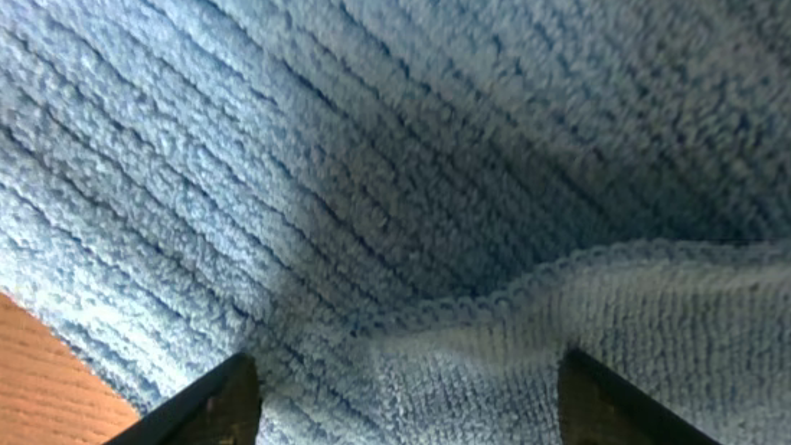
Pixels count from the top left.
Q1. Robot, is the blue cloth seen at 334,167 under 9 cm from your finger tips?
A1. yes

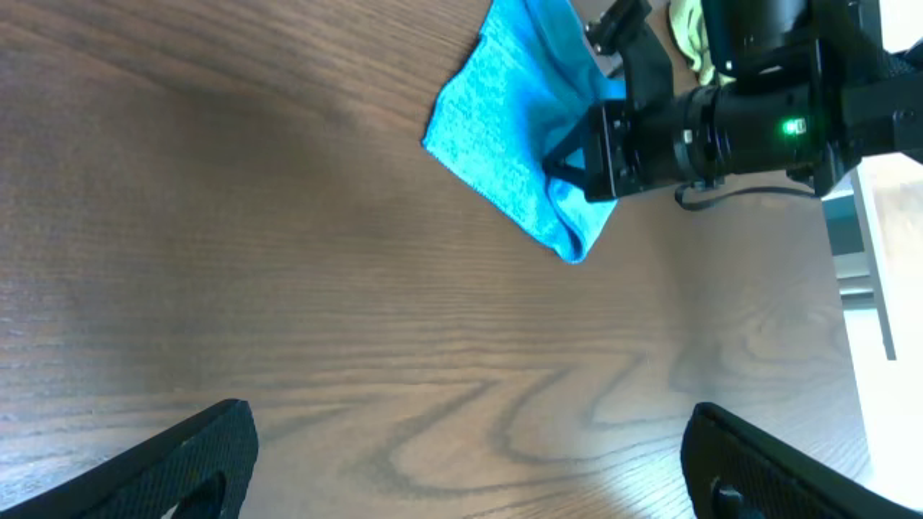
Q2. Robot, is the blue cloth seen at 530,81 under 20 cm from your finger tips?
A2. no

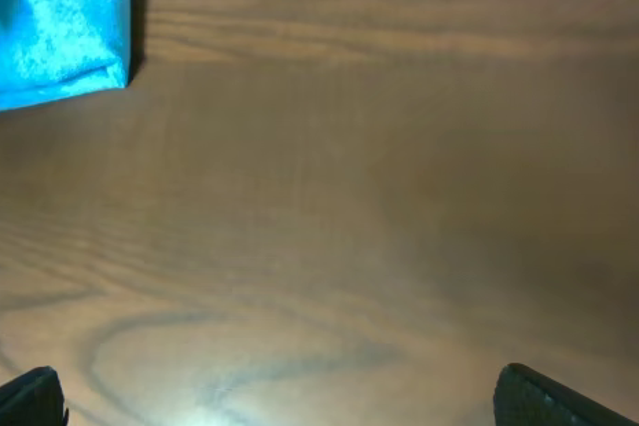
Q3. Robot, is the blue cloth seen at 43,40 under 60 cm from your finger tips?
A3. yes

